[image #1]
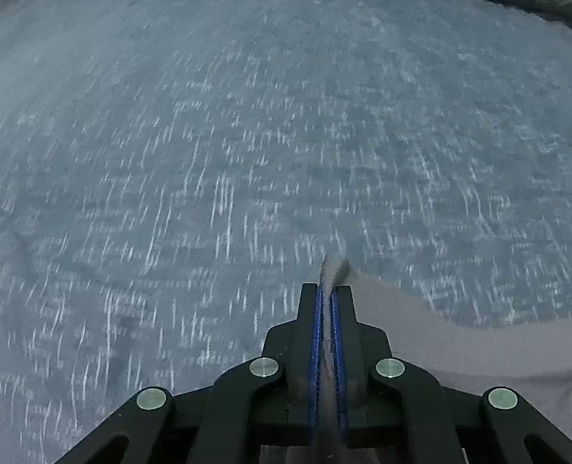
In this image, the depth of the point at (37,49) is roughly 30.6 centimeters.
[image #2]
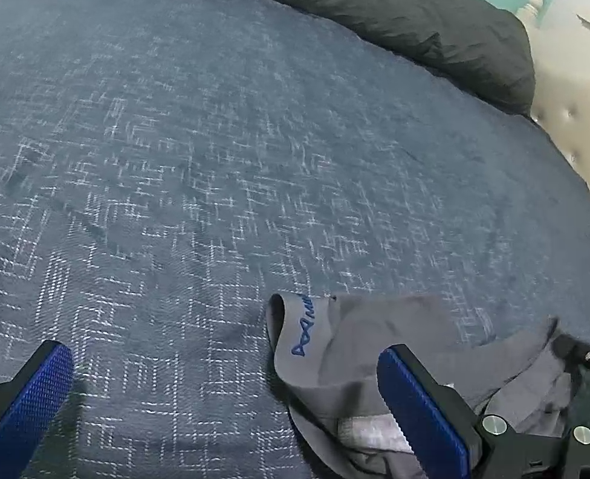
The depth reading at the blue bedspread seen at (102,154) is 19.1 centimeters.
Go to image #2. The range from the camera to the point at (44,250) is 13.7 centimeters.
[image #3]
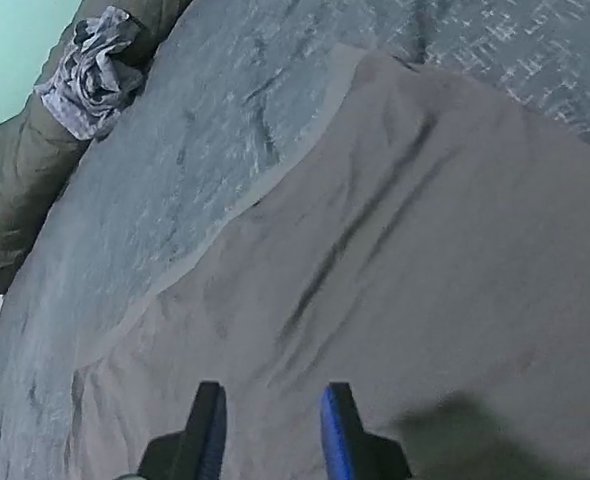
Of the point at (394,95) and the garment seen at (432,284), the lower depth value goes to the garment seen at (432,284).
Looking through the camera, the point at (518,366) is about 12.7 centimeters away.
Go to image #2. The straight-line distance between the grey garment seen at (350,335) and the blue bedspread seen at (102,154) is 17.0 centimeters.
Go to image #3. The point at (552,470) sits 10.5 centimeters from the camera.
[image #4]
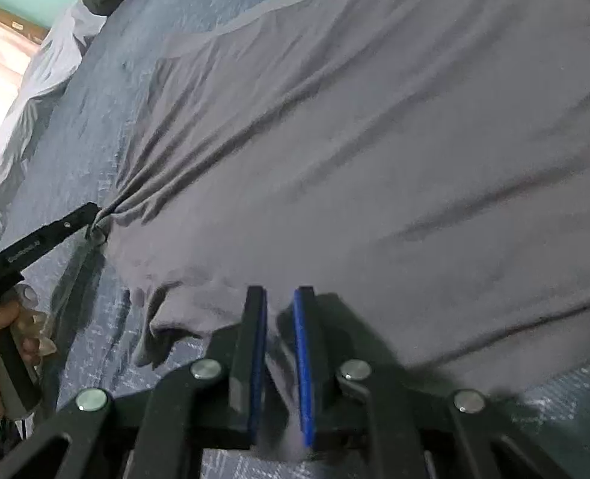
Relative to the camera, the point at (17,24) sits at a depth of 129.1 centimeters.
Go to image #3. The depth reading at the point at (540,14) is 17.7 centimeters.
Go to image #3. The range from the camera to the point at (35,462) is 42.4 centimeters.
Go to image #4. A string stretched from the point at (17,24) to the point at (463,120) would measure 219.8 centimeters.
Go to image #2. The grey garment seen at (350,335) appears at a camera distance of 18.4 centimeters.
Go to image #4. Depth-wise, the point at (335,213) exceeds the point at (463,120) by 2.6 centimeters.
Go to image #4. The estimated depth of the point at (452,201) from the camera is 11.7 centimeters.
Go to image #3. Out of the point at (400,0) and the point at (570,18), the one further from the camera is the point at (400,0).
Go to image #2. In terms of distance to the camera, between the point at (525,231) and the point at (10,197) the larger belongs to the point at (525,231).
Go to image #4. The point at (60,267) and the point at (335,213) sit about 34.1 centimeters from each other.
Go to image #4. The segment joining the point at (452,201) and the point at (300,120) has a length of 9.4 centimeters.
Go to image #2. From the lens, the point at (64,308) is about 12.9 centimeters away.
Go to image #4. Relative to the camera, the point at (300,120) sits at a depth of 18.0 centimeters.
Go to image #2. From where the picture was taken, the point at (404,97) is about 57.0 centimeters away.
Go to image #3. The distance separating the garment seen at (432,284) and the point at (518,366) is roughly 4.5 centimeters.
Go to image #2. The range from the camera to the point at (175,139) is 23.0 centimeters.
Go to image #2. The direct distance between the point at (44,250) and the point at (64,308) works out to 3.0 centimeters.
